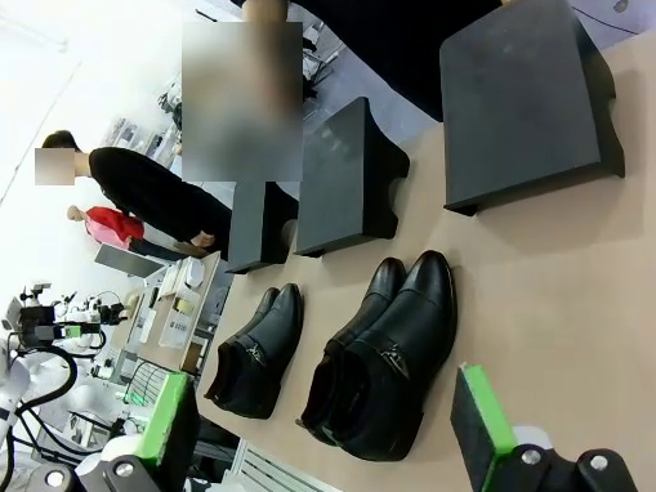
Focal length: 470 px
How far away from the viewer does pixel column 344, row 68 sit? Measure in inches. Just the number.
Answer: 142.3
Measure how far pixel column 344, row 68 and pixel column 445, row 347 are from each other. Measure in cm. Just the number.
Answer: 345.1
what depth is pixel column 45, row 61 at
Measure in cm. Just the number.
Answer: 465.3
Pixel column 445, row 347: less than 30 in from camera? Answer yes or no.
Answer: Yes
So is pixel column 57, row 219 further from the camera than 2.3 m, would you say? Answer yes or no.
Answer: Yes
